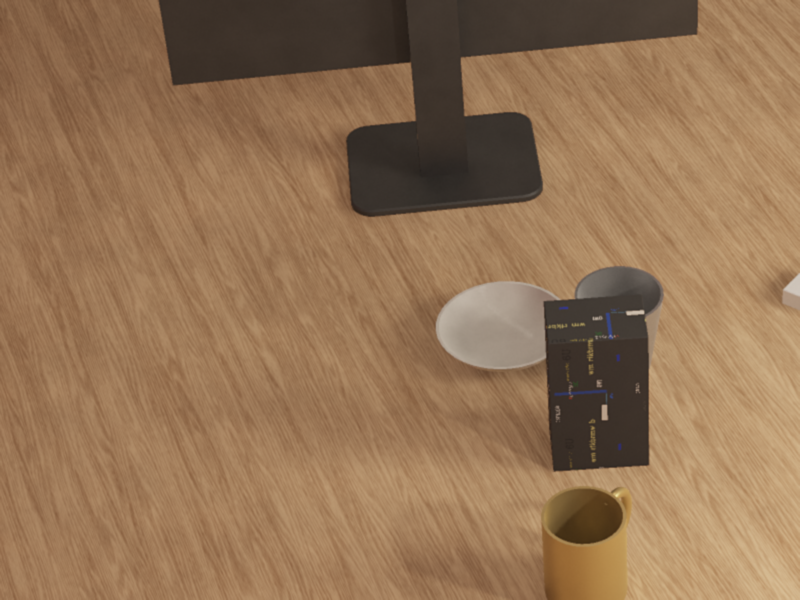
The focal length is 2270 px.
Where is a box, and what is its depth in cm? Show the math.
Position in the image: (597, 382)
Opposite edges: (547, 385), (648, 380)
Span in pixels = √((648 − 547)² + (385 − 380)²) = 101 px
Actual span ≈ 9.6 cm
Depth = focal length × actual span ÷ span in pixels = 2270 × 9.6 ÷ 101 = 215.8 cm
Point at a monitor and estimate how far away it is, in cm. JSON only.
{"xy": [434, 47], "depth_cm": 249.1}
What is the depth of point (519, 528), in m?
2.17
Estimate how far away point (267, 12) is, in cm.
248.0
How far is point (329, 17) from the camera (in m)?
2.49
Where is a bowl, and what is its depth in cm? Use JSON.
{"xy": [496, 326], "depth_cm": 239.9}
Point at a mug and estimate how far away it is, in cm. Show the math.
Position in the image: (586, 526)
Opposite edges: (542, 543), (626, 543)
Span in pixels = 626 − 542 = 84 px
Actual span ≈ 7.6 cm
Depth = focal length × actual span ÷ span in pixels = 2270 × 7.6 ÷ 84 = 205.4 cm
